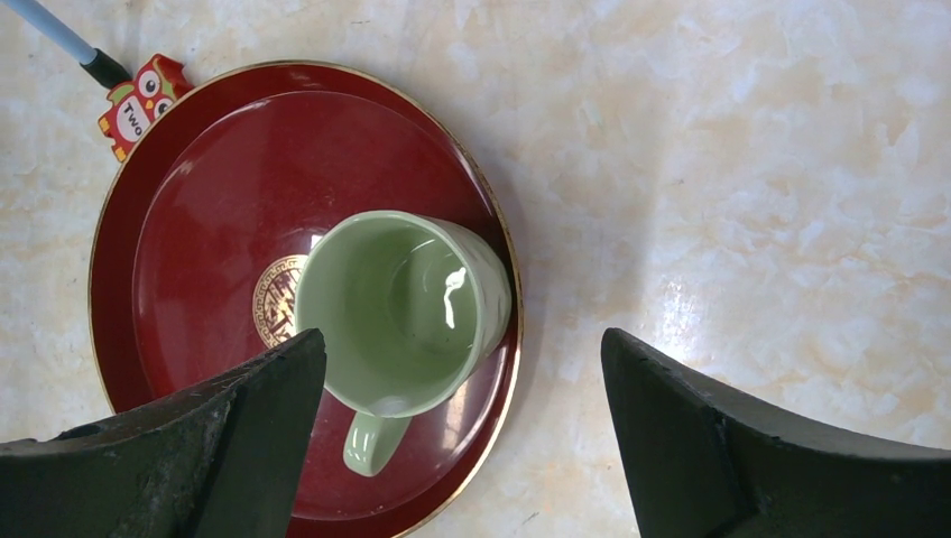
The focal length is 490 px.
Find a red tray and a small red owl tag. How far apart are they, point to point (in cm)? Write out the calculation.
Red tray: pixel (295, 146), depth ≈ 31.2 cm
Small red owl tag: pixel (140, 98), depth ≈ 32.3 cm
Gap across the image ≈ 11.6 cm
Depth gap = 32.3 - 31.2 = 1.1 cm
Total distance = √(gap across the image² + depth gap²) = √(11.6² + 1.1²) = 11.7 cm
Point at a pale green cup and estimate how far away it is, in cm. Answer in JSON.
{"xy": [404, 291], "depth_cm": 29.2}
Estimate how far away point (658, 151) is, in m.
0.260
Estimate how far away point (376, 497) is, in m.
0.306
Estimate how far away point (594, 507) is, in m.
0.276
